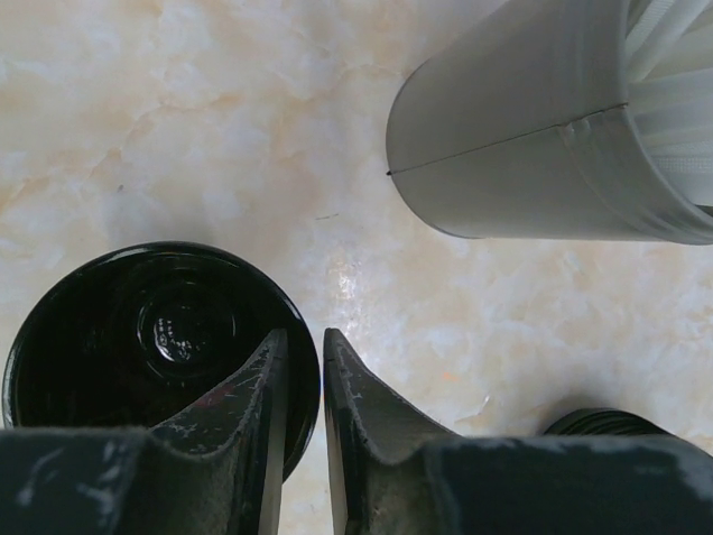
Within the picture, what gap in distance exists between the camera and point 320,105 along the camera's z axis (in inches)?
10.03

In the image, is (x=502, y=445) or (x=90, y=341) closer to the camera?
(x=502, y=445)

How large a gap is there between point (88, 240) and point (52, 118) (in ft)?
0.196

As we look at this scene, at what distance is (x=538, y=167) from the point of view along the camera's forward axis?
6.27 inches

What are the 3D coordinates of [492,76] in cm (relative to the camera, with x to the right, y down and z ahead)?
(4.7, -6.6, 17.1)

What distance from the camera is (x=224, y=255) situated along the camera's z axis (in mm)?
154

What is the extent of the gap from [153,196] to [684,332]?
1.122ft

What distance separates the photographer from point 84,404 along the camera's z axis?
0.164m

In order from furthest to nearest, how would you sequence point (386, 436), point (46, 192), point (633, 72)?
point (46, 192)
point (633, 72)
point (386, 436)

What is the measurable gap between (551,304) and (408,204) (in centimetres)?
11.2

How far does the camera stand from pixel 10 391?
0.136 m

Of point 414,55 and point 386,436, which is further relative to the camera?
point 414,55

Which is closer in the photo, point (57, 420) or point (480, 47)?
point (57, 420)

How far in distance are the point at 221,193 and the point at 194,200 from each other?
0.046 ft

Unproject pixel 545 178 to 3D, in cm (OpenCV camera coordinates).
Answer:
(6.0, -2.8, 16.0)

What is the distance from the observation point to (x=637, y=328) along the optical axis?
32.4 centimetres

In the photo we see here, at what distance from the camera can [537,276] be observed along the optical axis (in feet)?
0.983

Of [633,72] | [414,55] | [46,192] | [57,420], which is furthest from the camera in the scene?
[414,55]

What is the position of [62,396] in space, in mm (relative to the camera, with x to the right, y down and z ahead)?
(-100, 44, 156)

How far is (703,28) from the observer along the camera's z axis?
118mm

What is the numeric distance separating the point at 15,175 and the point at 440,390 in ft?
0.818

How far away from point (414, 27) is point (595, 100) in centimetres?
16.6

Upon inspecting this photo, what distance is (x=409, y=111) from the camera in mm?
242
